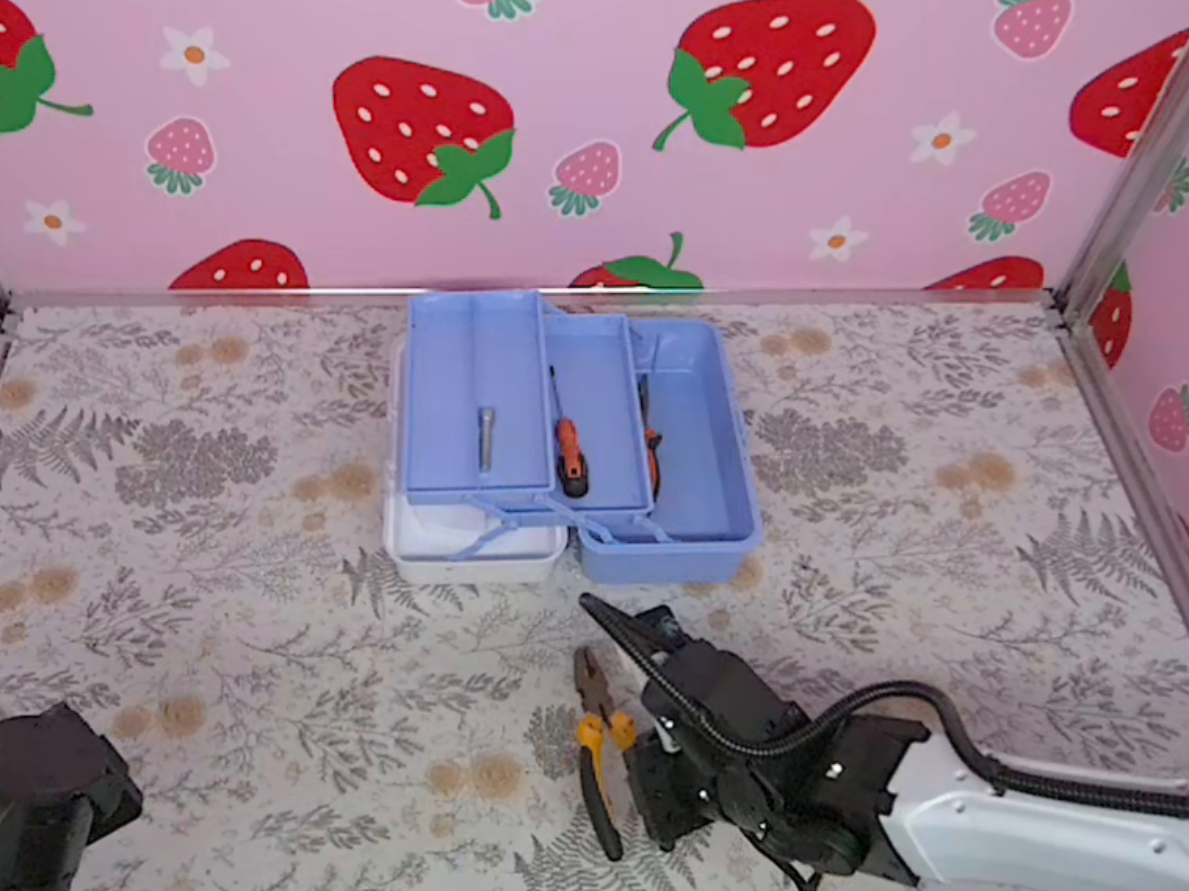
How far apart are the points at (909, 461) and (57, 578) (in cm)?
80.9
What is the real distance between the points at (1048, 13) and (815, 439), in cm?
43.8
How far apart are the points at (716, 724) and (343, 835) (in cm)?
35.6
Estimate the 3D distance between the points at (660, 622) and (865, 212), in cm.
61.6
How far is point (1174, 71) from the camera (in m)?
1.07
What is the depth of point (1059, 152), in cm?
113.4
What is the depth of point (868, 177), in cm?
116.7
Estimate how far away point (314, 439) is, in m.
1.13
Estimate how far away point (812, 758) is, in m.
0.65
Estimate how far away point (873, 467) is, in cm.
110.5
